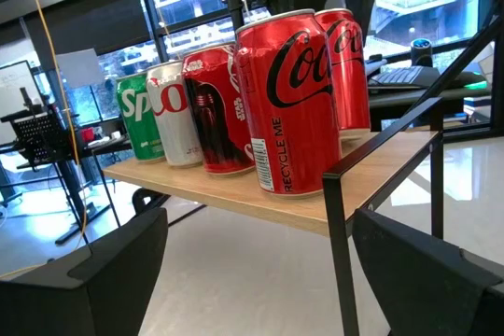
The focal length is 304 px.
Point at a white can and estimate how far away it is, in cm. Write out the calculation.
Location: (175, 111)
Opposite edges: (162, 63), (185, 166)
Span in pixels = √((185 − 162)² + (166 − 63)²) = 106 px
Actual span ≈ 11.9 cm
Distance from the camera = focal length × actual span / span in pixels = 304 × 11.9 / 106 = 34.1 cm
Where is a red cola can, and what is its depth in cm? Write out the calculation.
Location: (288, 98)
Opposite edges: (245, 110), (334, 97)
Span in pixels = √((334 − 245)² + (110 − 97)²) = 90 px
Actual span ≈ 6.0 cm
Distance from the camera = focal length × actual span / span in pixels = 304 × 6.0 / 90 = 20.3 cm
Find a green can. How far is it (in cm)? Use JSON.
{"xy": [137, 118], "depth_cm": 40.3}
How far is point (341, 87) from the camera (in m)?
0.282
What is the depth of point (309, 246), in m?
0.413
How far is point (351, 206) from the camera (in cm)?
19.1
